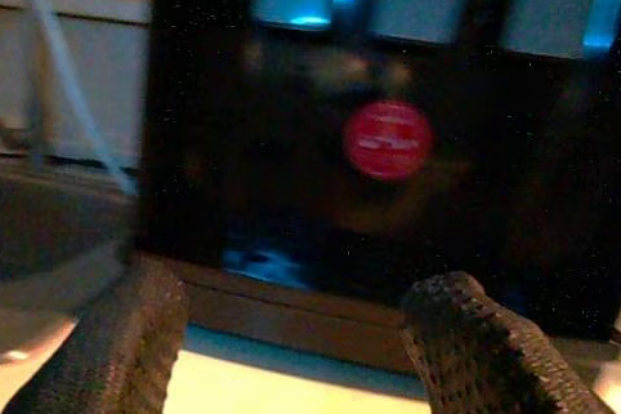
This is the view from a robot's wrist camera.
<question>In the real world, how wide is the round red sticker at (388,138), in inches? Just the number.</question>
<answer>2.0</answer>
